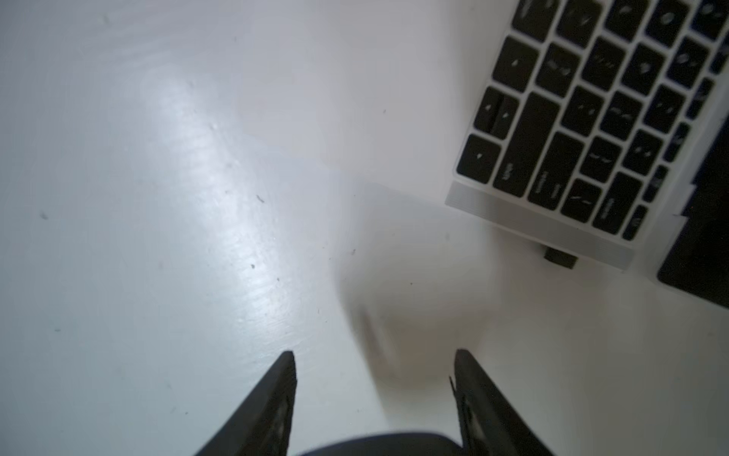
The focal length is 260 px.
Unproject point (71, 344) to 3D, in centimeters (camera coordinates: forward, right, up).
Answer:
(12.2, -14.1, -5.3)

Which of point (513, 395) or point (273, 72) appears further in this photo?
point (513, 395)

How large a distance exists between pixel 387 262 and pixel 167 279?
106 millimetres

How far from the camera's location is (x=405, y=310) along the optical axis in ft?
0.448

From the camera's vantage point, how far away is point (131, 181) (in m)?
0.110

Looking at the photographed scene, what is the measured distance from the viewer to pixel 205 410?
0.450 ft

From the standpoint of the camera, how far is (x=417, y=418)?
0.153 meters

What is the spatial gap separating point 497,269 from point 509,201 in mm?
34

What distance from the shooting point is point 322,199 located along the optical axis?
119mm

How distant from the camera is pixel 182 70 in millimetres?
103

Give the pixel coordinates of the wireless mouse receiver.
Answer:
(559, 257)

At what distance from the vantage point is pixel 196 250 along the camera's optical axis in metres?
0.119

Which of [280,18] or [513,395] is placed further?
[513,395]

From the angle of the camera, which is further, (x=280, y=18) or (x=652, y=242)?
(x=652, y=242)

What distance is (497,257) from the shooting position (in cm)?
13.5

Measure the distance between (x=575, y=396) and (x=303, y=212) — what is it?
0.199 m

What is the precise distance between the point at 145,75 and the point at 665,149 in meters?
0.240

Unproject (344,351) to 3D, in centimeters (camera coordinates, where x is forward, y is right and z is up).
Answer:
(13.8, -1.2, -6.3)
